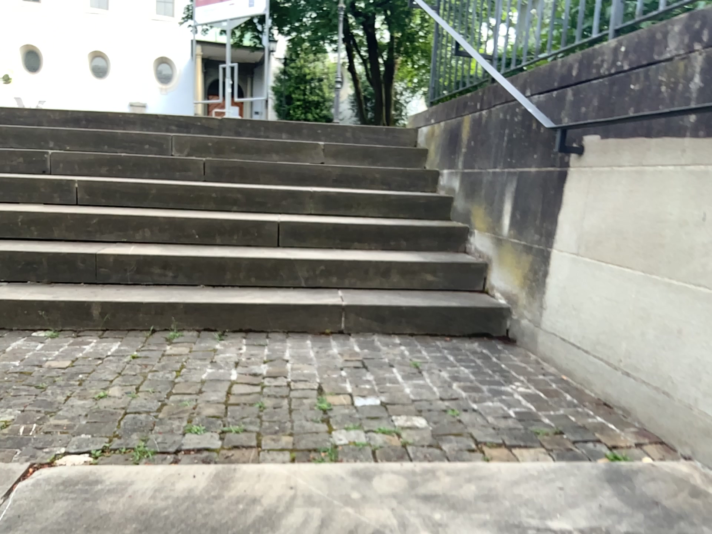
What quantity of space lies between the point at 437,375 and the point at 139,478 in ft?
3.84

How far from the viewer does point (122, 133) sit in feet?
13.9

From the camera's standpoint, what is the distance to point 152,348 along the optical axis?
236cm

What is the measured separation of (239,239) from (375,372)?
47.9 inches

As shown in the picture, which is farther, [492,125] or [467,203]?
[467,203]

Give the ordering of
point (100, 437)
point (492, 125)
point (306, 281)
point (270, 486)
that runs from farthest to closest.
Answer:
point (492, 125)
point (306, 281)
point (100, 437)
point (270, 486)

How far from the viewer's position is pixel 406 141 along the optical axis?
4.51 metres

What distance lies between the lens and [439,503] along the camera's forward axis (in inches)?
51.7

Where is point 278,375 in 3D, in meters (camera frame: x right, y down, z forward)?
(-0.25, 0.38, 2.11)

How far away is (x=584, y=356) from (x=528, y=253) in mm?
626

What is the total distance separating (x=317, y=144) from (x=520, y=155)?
195 centimetres

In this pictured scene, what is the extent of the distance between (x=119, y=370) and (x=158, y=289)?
0.57 m

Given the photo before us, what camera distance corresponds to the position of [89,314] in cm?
248

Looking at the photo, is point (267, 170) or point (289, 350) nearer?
point (289, 350)

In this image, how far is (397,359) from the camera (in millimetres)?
2395

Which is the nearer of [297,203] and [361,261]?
[361,261]

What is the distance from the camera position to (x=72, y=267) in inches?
109

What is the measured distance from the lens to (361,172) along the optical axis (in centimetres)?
400

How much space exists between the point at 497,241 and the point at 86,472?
2.11 m

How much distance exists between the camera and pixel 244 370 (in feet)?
7.07

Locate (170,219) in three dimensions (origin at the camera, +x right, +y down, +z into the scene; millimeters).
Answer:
(-963, -254, 3193)

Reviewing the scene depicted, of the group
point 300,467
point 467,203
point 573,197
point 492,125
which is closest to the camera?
point 300,467

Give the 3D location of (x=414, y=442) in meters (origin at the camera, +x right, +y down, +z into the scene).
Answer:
(0.17, 0.48, 1.63)
